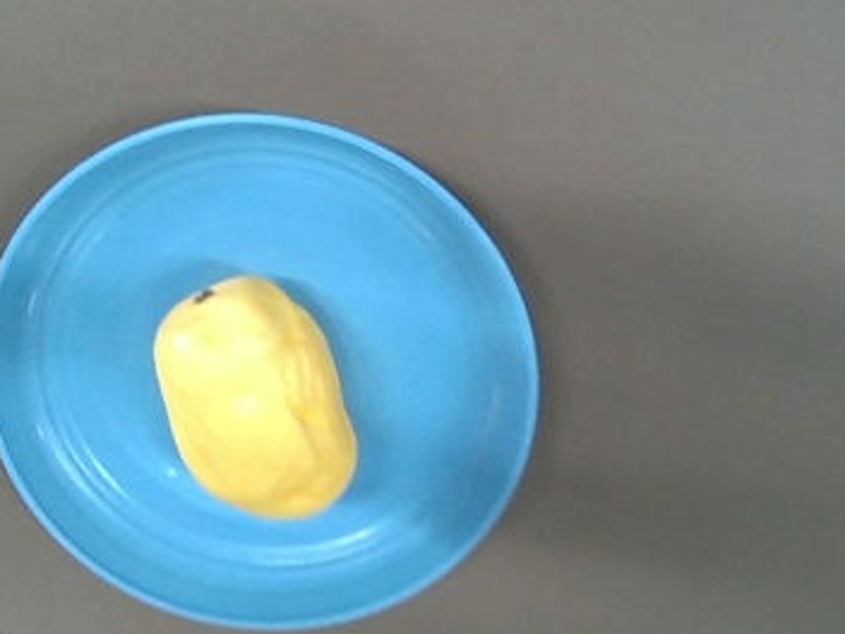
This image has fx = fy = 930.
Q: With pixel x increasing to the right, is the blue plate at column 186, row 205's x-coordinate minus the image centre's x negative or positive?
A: negative
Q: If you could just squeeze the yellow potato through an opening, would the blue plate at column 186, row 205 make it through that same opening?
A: no
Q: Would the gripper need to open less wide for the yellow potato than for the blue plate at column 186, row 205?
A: yes
